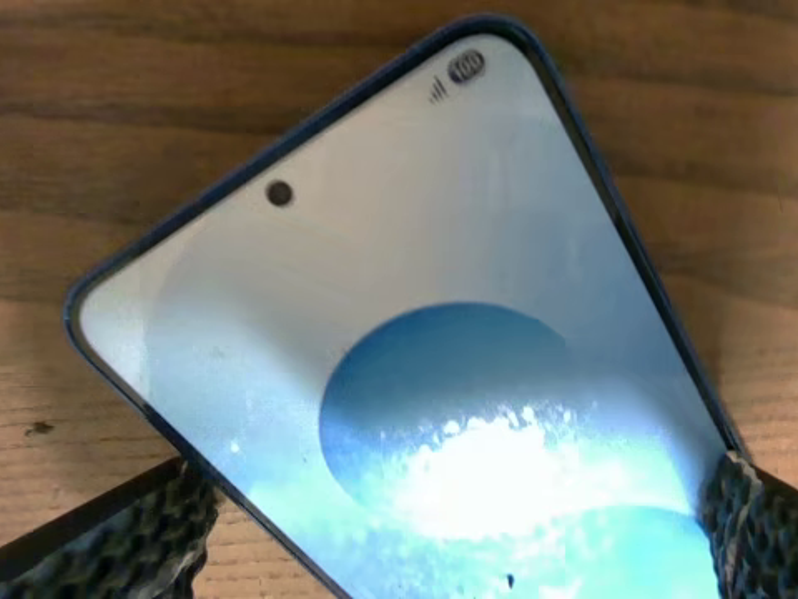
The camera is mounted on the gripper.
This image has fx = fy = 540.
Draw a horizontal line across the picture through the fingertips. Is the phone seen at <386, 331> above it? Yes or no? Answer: yes
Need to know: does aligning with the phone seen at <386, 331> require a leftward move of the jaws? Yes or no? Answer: yes
